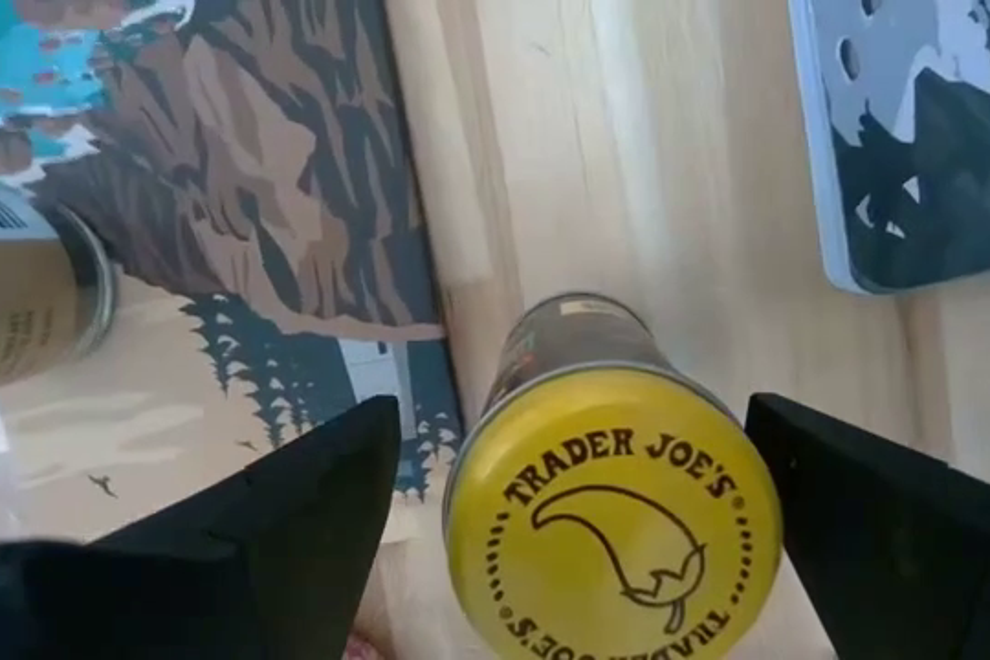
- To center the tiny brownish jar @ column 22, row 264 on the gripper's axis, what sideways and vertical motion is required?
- left 14.2 cm; up 1.6 cm
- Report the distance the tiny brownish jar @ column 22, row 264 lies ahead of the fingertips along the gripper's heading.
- 5.7 cm
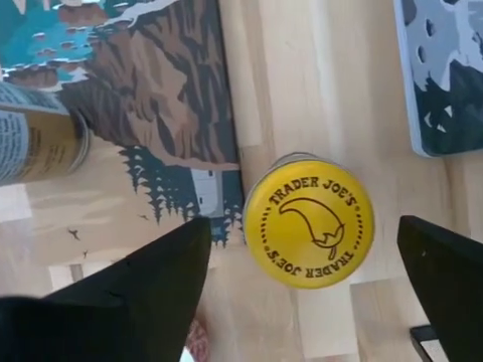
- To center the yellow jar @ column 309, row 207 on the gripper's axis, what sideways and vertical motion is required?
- right 0.2 cm; up 0.3 cm
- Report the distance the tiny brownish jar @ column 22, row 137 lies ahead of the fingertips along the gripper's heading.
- 6.9 cm
